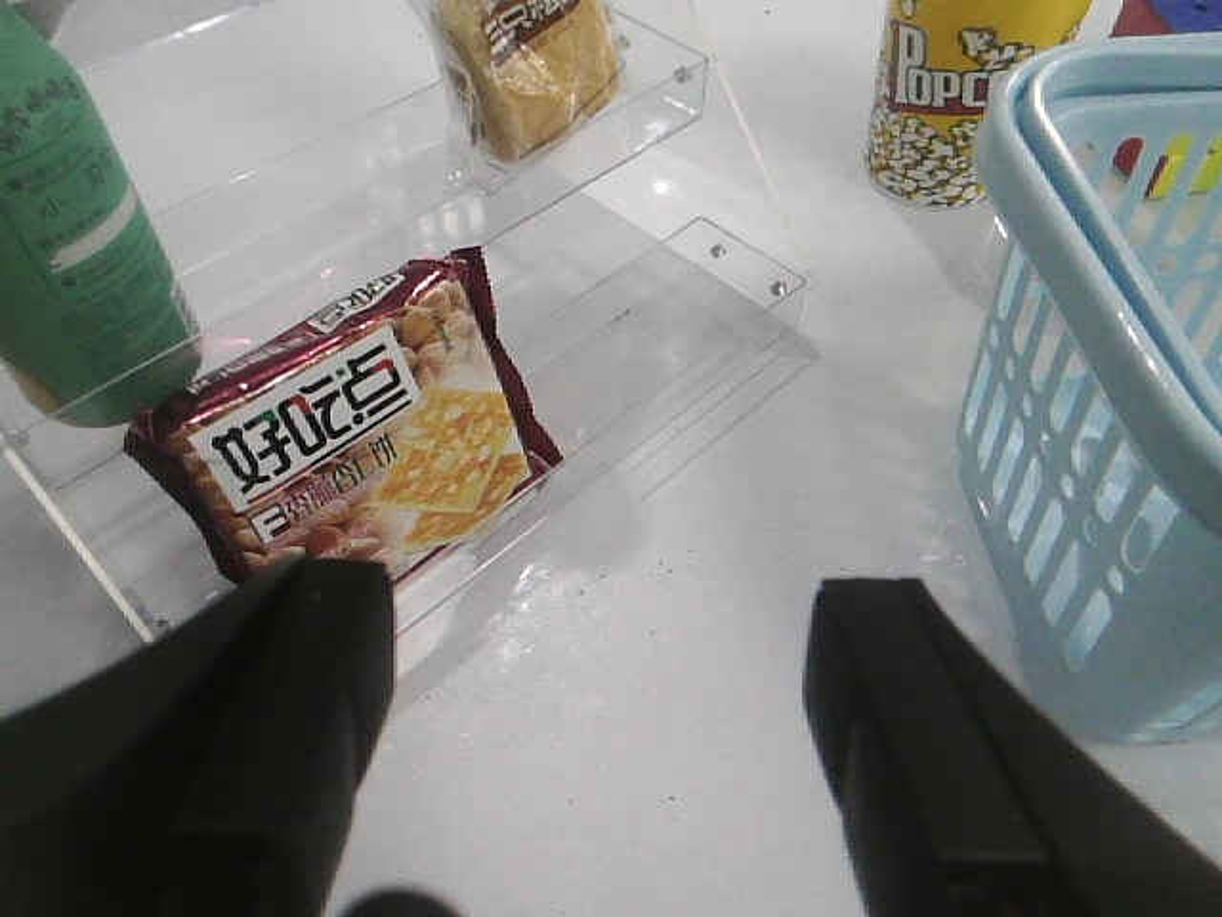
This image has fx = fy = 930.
> Poking the dark snack packet seen at column 375, row 434 so it drifts toward the green bottle seen at column 96, row 319: left or right side, as the camera sees it?
Right
> If the dark snack packet seen at column 375, row 434 were pushed toward the right edge of the photo, would it get horizontally farther from the green bottle seen at column 96, row 319?
Yes
